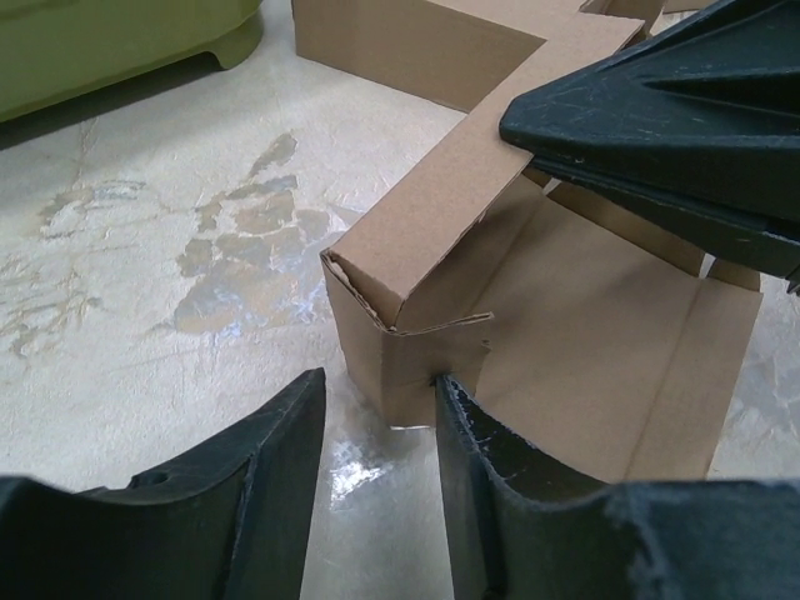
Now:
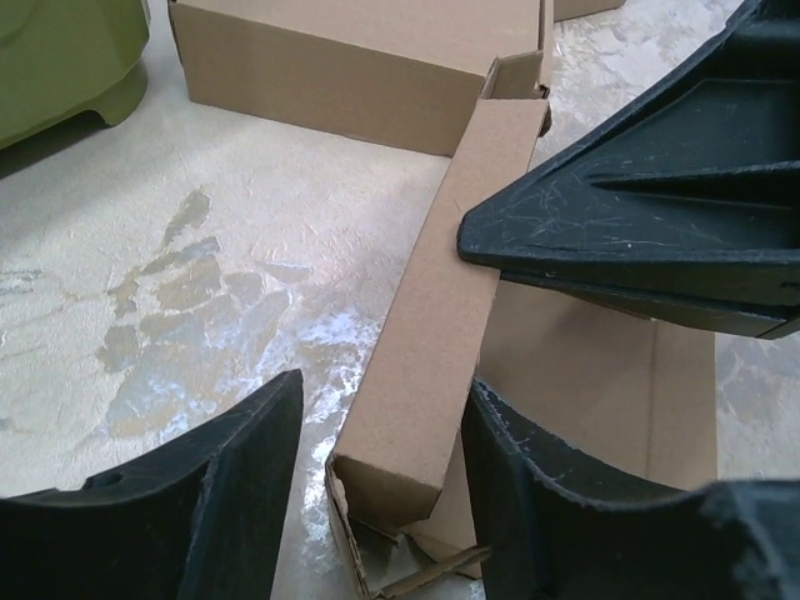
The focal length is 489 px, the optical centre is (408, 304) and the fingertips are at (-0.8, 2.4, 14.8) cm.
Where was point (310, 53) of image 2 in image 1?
[409, 15]
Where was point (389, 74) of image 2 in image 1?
[482, 41]
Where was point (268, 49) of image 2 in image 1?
[372, 8]
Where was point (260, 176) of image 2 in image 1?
[346, 128]
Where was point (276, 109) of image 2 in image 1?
[372, 69]
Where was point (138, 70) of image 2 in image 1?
[255, 21]
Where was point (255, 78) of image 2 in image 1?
[356, 36]
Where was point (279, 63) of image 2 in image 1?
[379, 23]
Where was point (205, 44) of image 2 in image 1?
[316, 1]
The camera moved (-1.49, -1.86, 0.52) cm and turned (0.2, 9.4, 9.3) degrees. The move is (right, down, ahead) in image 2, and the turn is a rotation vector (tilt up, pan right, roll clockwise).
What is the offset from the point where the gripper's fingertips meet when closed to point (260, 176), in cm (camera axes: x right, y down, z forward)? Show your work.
Match in image 1: (346, 128)
Lens distortion: small
Without the rotation = (346, 128) rotated by (-0.2, -9.4, -9.3) degrees = (233, 142)
Shift in y = 142 - 176 = -34 px
Pixels from centre = 142 - 304 = -162 px
Depth = (focal length * move down - pixels from centre * move ahead) / shift = (489 * (-1.86) - (-162) * 0.52) / (-34) = (-909.54 - (-84.24)) / (-34) = -825.3 / (-34) = 24.3 cm
Right of the camera = (x - centre x) * depth / focal length = (260 - 408) * 24.3 / 489 = -7.4 cm
Down from the camera = (y - centre y) * depth / focal length = (176 - 304) * 24.3 / 489 = -6.4 cm
Offset = (right, down, depth) - fingertips = (-7.4, -6.4, 24.3) - (-0.8, 2.4, 14.8) = (-6.6, -8.8, 9.5) cm
If I closed now, would that point be between the fingertips? no
